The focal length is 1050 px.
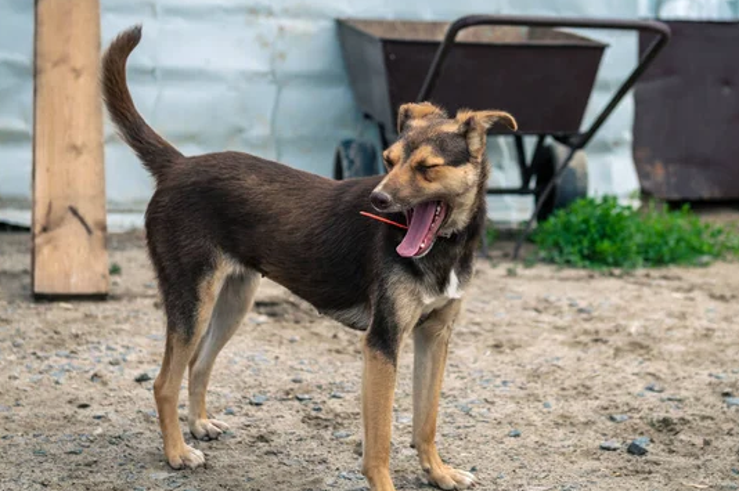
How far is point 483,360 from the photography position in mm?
5585

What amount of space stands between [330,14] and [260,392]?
14.5 ft

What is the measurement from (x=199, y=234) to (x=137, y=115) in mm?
617

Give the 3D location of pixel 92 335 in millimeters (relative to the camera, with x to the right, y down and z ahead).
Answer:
(-1486, 482, 5613)

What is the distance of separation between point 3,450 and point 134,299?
218 cm

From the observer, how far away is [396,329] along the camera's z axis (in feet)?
12.1

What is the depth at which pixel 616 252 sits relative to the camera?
7.76 meters

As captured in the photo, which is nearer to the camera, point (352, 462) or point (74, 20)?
point (352, 462)

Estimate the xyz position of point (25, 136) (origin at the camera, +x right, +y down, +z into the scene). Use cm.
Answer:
(-267, -85, 815)

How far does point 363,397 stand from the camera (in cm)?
374

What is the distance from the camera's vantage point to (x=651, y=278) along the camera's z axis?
7.40 metres

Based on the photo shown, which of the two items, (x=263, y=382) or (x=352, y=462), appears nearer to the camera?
(x=352, y=462)

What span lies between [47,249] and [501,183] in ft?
14.2

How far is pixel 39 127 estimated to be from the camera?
6133mm

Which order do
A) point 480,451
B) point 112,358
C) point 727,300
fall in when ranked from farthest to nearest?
point 727,300 → point 112,358 → point 480,451

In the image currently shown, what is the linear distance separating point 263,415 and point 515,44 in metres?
3.68

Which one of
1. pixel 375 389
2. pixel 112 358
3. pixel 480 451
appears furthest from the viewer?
pixel 112 358

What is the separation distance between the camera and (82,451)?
166 inches

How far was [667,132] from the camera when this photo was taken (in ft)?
32.7

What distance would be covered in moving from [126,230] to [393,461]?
4.68 meters

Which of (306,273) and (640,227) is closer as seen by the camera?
(306,273)

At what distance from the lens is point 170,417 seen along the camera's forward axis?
4139 millimetres

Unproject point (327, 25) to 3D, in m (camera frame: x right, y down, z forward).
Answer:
(-0.34, -1.79, 8.58)
